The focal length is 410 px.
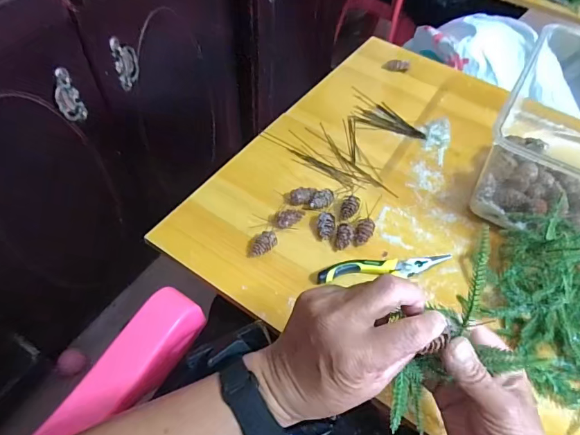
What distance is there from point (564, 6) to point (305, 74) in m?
0.60

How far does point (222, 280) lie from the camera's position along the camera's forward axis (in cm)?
46.5

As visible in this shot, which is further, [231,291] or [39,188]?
[39,188]

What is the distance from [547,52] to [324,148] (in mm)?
536

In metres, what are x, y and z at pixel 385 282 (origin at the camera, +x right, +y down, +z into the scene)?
(0.065, 0.044, 0.280)

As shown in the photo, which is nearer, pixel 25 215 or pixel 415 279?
pixel 415 279

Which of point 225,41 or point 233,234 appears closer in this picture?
point 233,234

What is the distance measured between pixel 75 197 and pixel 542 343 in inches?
29.20

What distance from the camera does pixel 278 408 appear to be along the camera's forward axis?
11.64 inches

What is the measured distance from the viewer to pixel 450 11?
42.02 inches

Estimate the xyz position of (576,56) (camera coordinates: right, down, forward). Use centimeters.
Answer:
(75.7, -42.6, 109.0)

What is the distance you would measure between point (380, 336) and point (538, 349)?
26.5 centimetres

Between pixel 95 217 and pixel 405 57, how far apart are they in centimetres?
66.0

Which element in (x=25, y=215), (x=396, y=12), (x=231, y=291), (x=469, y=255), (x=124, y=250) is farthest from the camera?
(x=396, y=12)

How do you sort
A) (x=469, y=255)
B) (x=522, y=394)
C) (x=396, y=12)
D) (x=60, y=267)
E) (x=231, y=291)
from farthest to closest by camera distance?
(x=396, y=12) > (x=60, y=267) > (x=469, y=255) > (x=231, y=291) > (x=522, y=394)

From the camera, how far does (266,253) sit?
0.49 m

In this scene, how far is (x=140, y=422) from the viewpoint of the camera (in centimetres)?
30.0

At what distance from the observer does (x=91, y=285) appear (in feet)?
2.77

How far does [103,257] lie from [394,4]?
1.02 metres

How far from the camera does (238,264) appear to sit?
18.90 inches

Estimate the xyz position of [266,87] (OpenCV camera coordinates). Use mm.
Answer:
(-56, -308, 977)

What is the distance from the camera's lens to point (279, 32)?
35.90 inches

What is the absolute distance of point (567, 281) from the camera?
0.43 metres
